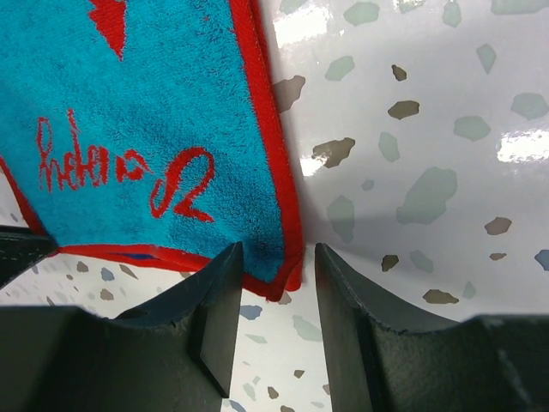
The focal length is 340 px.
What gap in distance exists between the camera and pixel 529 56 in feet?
0.318

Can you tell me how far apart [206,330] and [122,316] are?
1.9 cm

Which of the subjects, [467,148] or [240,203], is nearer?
[467,148]

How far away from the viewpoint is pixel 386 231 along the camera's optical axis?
141 mm

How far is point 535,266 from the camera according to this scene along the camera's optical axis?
0.120 meters

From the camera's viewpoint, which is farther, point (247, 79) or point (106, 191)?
point (106, 191)

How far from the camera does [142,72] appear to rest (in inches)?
6.25

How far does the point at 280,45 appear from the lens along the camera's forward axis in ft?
0.421

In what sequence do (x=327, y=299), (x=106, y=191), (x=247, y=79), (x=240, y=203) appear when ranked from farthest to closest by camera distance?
(x=106, y=191) > (x=240, y=203) > (x=247, y=79) > (x=327, y=299)

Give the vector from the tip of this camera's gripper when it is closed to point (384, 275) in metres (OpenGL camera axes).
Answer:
(0.048, -0.011, -0.001)

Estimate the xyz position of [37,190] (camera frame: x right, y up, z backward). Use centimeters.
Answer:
(-18.1, 1.6, -24.7)

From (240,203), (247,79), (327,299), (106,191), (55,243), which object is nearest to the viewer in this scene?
(327,299)

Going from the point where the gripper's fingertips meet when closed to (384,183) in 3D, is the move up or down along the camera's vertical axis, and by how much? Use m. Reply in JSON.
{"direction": "up", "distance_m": 0.029}

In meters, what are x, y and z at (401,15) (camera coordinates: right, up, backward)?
(0.038, 0.063, -0.107)

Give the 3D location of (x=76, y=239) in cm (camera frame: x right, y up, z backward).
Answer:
(-15.2, -2.1, -24.9)

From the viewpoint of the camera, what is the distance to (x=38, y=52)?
0.614 feet

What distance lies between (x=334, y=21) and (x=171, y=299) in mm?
105

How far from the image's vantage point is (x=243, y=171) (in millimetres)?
154

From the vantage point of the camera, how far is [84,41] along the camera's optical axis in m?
0.169

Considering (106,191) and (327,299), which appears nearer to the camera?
(327,299)

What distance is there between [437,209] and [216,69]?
10.5cm

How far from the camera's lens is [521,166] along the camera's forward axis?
0.359 ft

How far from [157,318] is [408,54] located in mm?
108

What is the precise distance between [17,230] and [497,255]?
1.015ft

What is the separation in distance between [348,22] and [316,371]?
18.0 cm

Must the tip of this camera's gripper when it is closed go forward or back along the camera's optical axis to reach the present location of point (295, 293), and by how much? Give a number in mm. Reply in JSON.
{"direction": "forward", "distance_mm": 31}

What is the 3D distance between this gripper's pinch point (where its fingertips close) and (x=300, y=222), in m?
0.017
